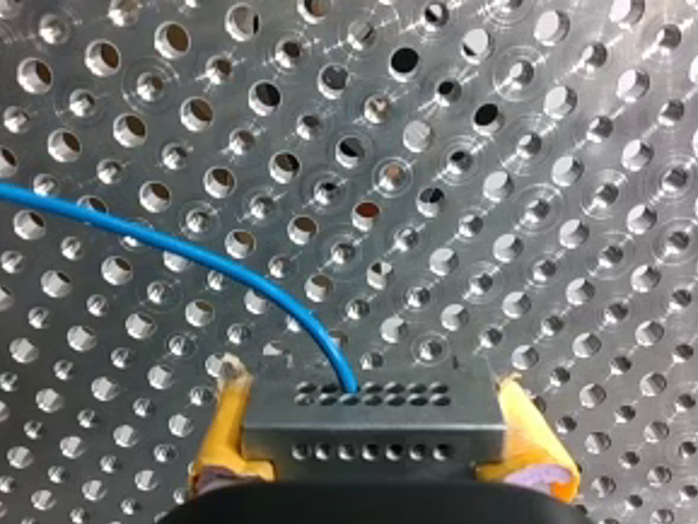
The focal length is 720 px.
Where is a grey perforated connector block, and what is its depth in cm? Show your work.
Position in the image: (416, 428)
Edge pixels: (245, 422), (503, 422)
Apparent size = 503 - 245 = 258 px
Real size: about 3.9 cm
Depth = focal length * real size / apparent size = 720 * 3.9 / 258 = 10.9 cm
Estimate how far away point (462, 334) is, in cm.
23.8
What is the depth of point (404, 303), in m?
0.23
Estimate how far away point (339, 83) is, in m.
0.20
